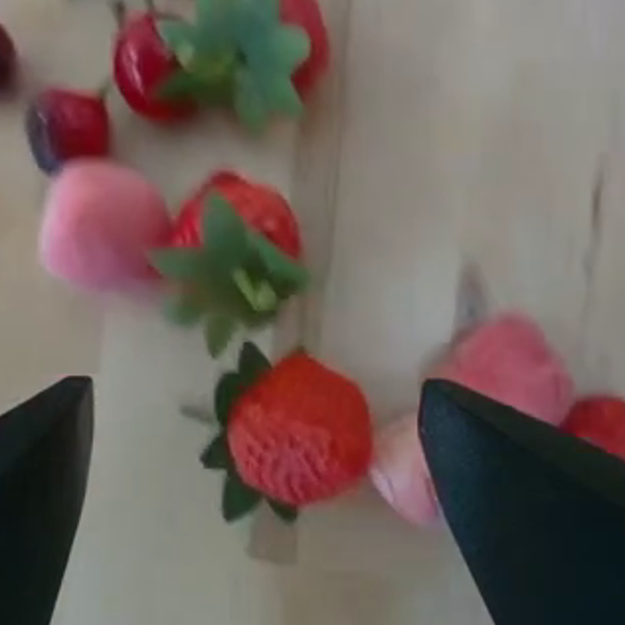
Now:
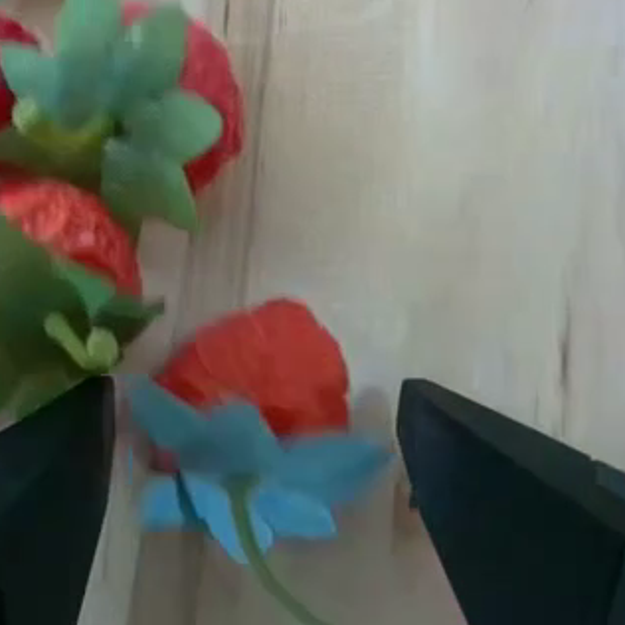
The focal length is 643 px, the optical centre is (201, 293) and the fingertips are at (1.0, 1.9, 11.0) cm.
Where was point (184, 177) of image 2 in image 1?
[291, 83]
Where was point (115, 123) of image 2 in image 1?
[240, 54]
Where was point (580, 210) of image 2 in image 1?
[612, 82]
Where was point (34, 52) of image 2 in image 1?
[183, 22]
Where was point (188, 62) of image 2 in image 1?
[285, 7]
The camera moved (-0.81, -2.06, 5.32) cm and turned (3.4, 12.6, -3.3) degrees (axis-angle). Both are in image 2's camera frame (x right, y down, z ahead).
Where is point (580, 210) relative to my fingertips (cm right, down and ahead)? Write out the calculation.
Same point in image 1: (612, 82)
Lens distortion: small
Without the rotation = (612, 82) rotated by (-3.4, -12.6, 3.3) degrees = (439, 160)
Parallax in x = 439 - 580 = -141 px
Pixels from centre = 439 - 201 = 238 px
Depth = (focal length * move right - pixels from centre * move ahead) / parallax = (643 * (-0.81) - 238 * 5.32) / (-141) = (-520.83 - 1266.16) / (-141) = -1786.99 / (-141) = 12.7 cm
Right of the camera = (x - centre x) * depth / focal length = (580 - 201) * 12.7 / 643 = 7.5 cm
Down from the camera = (y - centre y) * depth / focal length = (210 - 293) * 12.7 / 643 = -1.6 cm
From the fingertips = (right, down, depth) - fingertips = (7.5, -1.6, 12.7) - (1.0, 1.9, 11.0) = (6.5, -3.5, 1.7) cm
Between the fingers? no
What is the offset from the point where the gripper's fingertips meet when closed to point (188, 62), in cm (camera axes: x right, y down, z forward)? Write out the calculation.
Same point in image 1: (285, 7)
Lens distortion: small
Without the rotation = (285, 7) rotated by (-3.4, -12.6, 3.3) degrees = (157, 55)
Parallax in x = 157 - 188 = -31 px
Pixels from centre = 157 - 201 = -44 px
Depth = (focal length * move right - pixels from centre * move ahead) / parallax = (643 * (-0.81) - (-44) * 5.32) / (-31) = (-520.83 - (-234.08)) / (-31) = -286.75 / (-31) = 9.2 cm
Right of the camera = (x - centre x) * depth / focal length = (188 - 201) * 9.2 / 643 = -0.2 cm
Down from the camera = (y - centre y) * depth / focal length = (62 - 293) * 9.2 / 643 = -3.3 cm
From the fingertips = (right, down, depth) - fingertips = (-0.2, -3.3, 9.2) - (1.0, 1.9, 11.0) = (-1.2, -5.2, -1.8) cm
Between the fingers? no
